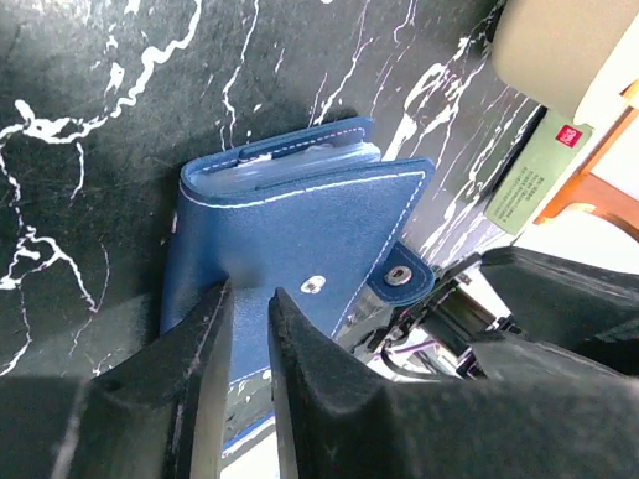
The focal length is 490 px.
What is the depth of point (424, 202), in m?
0.28
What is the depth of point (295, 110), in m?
0.14
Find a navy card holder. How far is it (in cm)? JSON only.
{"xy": [313, 232], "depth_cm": 13.9}
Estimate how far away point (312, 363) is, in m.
0.09
